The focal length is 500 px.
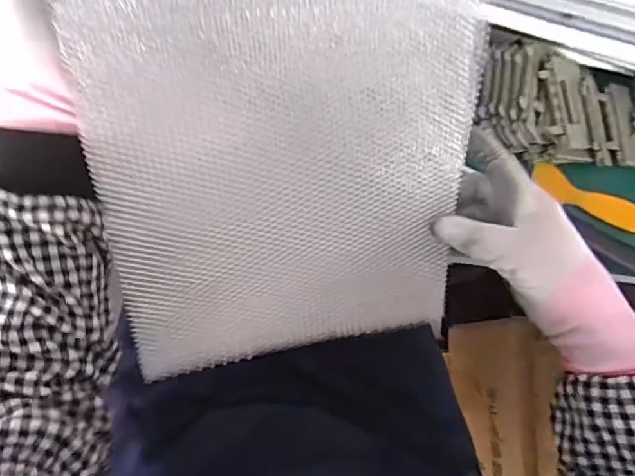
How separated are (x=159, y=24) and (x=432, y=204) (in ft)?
0.772

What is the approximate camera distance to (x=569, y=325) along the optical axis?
39.0cm

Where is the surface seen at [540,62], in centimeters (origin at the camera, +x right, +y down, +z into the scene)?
(20.0, -16.5, 51.1)

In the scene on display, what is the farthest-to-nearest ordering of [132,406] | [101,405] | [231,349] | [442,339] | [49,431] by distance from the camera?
1. [442,339]
2. [132,406]
3. [231,349]
4. [101,405]
5. [49,431]

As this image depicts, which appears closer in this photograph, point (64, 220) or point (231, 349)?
point (64, 220)

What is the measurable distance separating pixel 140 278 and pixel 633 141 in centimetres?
49.2

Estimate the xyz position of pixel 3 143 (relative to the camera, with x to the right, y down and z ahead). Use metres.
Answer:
(-0.196, -0.059, 0.280)

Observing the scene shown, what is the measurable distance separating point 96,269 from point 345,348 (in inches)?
10.36

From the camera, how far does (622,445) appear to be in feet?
1.217

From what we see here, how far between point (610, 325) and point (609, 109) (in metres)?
0.277

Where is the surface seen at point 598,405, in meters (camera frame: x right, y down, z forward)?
(0.179, 0.109, 0.378)

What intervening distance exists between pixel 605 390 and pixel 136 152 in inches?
13.56

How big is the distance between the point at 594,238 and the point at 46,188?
49.9cm

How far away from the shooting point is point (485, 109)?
1.627 ft

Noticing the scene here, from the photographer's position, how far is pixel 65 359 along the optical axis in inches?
11.09

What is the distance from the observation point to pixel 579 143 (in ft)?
1.693

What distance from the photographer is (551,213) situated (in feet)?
1.292

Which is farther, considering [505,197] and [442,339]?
[442,339]

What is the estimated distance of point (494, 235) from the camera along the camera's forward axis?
1.279 feet

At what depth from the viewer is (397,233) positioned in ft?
1.345

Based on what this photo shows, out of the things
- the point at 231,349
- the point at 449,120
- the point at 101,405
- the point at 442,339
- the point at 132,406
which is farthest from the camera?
the point at 442,339

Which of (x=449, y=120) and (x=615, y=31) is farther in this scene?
(x=615, y=31)

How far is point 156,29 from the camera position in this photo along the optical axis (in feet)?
0.895
